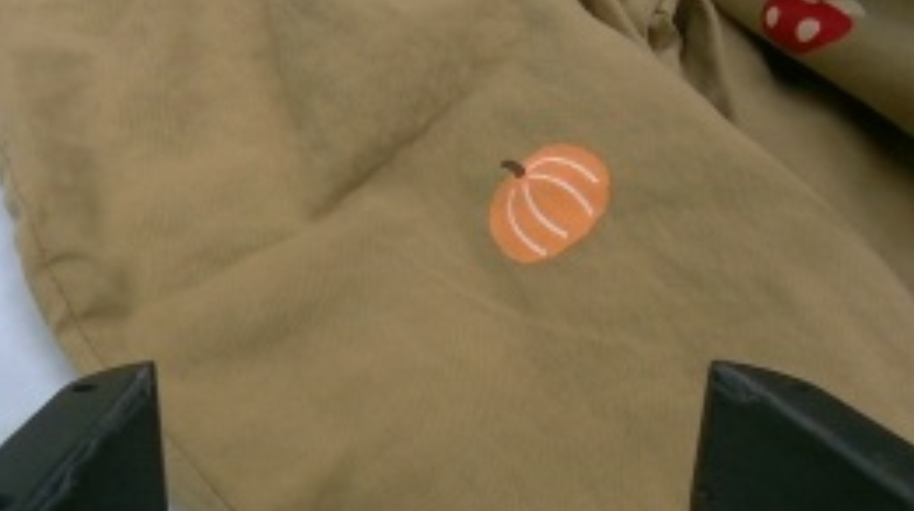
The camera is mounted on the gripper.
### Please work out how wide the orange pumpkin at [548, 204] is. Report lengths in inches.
1.0 inches

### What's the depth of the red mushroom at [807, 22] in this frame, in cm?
21.5 centimeters

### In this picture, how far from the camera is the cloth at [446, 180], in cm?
18.6 centimeters

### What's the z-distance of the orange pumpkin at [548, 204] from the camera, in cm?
17.6 centimeters

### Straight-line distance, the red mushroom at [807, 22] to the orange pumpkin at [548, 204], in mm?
110 millimeters

